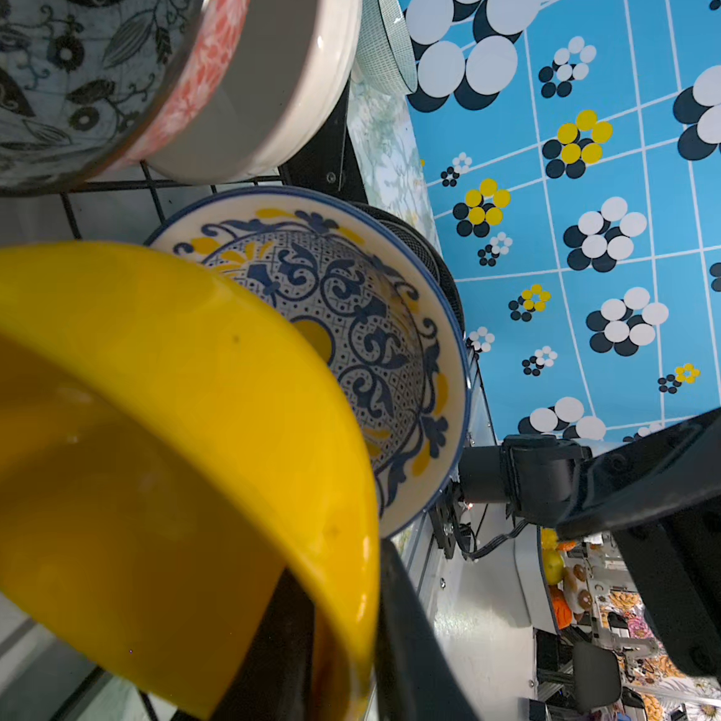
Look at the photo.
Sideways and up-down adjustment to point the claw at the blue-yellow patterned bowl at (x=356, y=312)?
Right 0.9 centimetres, then up 1.5 centimetres
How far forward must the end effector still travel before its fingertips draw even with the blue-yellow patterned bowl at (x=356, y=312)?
9.4 centimetres
